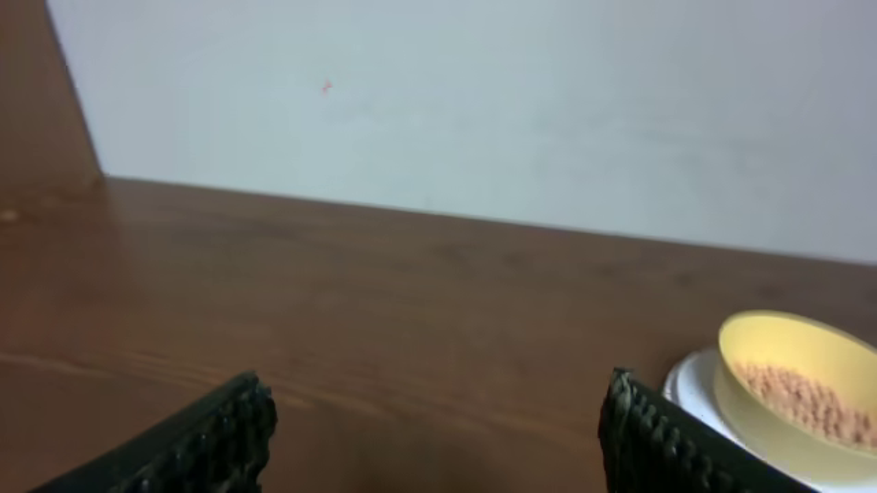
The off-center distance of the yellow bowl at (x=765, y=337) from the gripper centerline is 0.245 metres to the right.
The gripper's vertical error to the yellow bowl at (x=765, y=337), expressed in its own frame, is 0.135 metres down.
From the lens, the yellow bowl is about 0.333 metres away.
